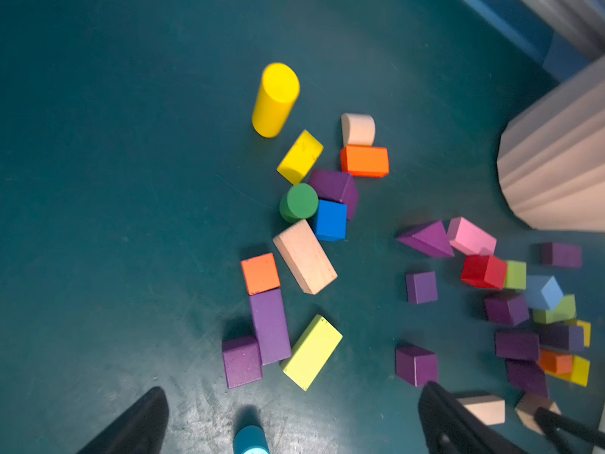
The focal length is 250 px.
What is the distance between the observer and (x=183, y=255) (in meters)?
0.220

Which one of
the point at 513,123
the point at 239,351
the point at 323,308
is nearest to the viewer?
the point at 239,351

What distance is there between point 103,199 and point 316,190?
7.32 inches

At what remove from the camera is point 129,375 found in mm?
196

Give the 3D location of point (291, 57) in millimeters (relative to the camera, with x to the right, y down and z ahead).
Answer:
(-13, -162, 276)

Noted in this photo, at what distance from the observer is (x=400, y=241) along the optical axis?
0.292 metres

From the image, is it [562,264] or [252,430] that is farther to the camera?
[562,264]

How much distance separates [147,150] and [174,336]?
0.154 meters

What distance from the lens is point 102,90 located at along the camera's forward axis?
0.217 meters

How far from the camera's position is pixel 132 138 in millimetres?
219

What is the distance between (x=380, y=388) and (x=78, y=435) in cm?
27.3

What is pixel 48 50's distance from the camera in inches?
8.19

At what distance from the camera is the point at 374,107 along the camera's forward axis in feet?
0.991

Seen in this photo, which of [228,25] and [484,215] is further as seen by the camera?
[484,215]

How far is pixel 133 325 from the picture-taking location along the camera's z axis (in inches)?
7.95

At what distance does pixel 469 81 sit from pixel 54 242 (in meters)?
0.477

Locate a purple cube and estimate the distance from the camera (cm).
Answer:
(241, 361), 19.8 cm

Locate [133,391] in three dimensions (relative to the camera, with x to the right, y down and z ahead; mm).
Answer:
(-141, 127, 196)
